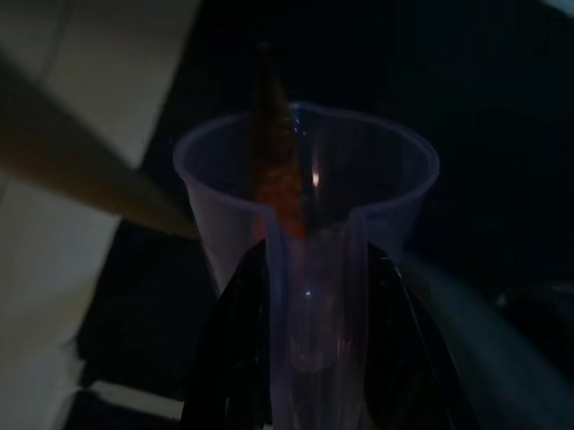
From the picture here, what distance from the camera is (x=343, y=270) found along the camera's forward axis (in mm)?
93

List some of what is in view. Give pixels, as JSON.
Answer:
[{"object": "clear plastic measuring cup", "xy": [308, 215]}]

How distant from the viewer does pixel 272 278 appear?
0.280 ft

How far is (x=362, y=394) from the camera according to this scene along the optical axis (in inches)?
3.13

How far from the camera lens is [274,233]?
0.330 feet
